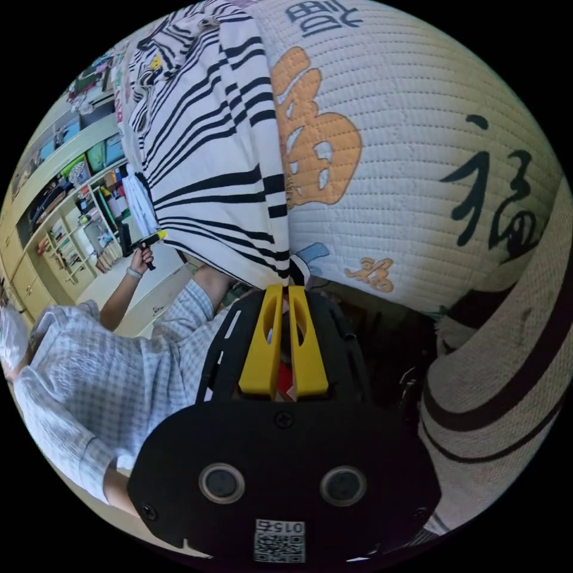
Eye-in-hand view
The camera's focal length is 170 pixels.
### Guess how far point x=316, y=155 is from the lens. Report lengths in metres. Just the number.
0.136

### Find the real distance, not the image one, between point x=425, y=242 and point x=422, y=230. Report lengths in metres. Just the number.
0.013

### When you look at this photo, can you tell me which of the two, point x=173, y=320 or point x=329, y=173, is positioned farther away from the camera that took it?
point x=173, y=320

